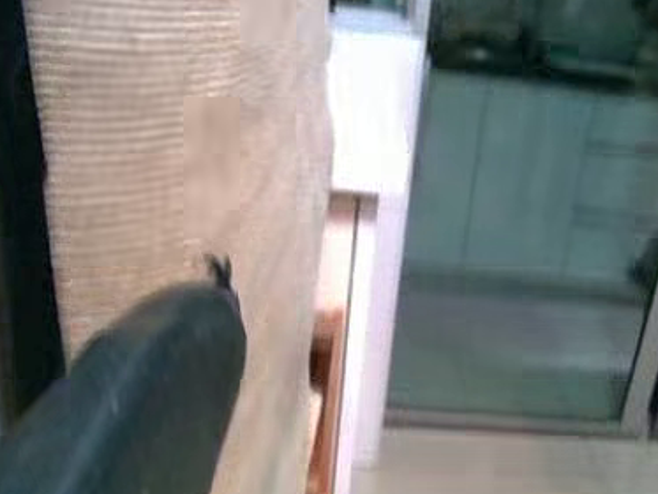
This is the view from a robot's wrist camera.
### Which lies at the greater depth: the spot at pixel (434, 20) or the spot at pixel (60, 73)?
the spot at pixel (434, 20)

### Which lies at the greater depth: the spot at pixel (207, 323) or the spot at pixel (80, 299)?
the spot at pixel (80, 299)

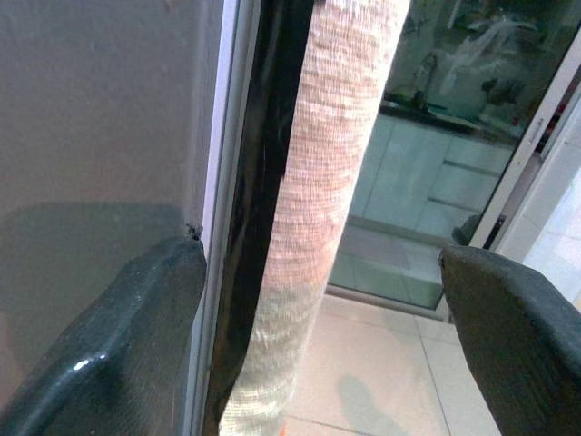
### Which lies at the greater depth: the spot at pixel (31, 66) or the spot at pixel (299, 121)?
the spot at pixel (299, 121)

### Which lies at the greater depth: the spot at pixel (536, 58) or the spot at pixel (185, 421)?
the spot at pixel (536, 58)

